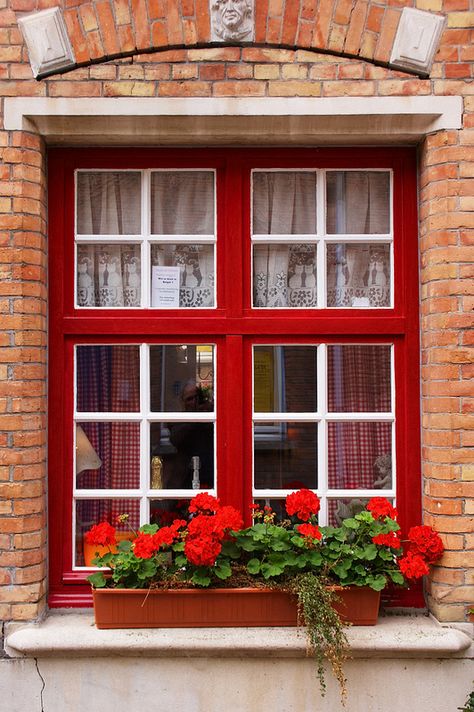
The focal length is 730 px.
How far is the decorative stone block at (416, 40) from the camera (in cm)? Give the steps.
Edge pixels: (424, 11), (407, 71)
True span: about 31.5 cm
Span in the image = sqrt((424 - 407)^2 + (71 - 11)^2) = 62 px
Distance from the camera = focal length * true span / span in the image = 730 * 31.5 / 62 = 370.9 cm
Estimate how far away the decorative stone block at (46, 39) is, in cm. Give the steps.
Edge pixels: (39, 11), (56, 71)
True span: about 31.4 cm
Span in the image = sqrt((56 - 39)^2 + (71 - 11)^2) = 62 px
Distance from the camera = focal length * true span / span in the image = 730 * 31.4 / 62 = 369.7 cm
